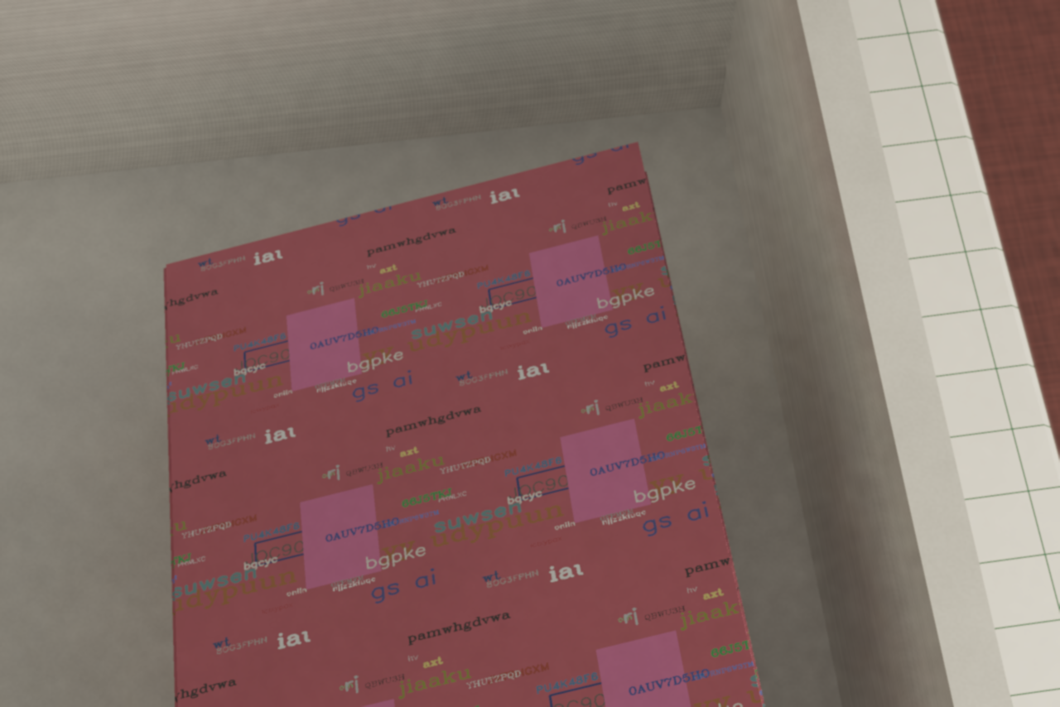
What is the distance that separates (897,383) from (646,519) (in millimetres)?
60

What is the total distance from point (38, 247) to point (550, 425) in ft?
0.610

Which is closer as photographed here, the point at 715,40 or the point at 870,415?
the point at 870,415

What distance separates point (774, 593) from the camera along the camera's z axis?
664 millimetres

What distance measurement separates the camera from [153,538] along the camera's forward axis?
0.668 m

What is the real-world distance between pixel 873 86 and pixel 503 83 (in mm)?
107

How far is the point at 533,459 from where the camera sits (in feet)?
1.904

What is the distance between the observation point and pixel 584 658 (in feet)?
1.773

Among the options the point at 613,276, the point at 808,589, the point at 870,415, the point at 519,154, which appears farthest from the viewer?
the point at 519,154

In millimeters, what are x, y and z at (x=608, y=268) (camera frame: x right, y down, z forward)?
(18, -20, 615)

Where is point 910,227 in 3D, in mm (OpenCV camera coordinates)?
(103, -34, 717)

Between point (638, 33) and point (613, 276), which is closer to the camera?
point (613, 276)

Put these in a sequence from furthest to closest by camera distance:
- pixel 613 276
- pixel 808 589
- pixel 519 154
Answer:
pixel 519 154 > pixel 808 589 > pixel 613 276

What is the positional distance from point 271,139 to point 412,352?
0.410 ft

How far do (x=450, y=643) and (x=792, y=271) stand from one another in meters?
0.150

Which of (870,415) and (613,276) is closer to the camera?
(870,415)

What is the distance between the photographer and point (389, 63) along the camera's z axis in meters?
0.690

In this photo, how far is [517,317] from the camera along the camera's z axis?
61.1 cm

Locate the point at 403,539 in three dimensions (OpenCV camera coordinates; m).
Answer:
(-0.027, 0.040, 0.574)

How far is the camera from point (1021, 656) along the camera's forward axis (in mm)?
660

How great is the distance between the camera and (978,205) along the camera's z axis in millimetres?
720

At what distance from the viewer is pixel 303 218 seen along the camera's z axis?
2.334ft

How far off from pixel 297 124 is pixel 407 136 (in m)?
0.032
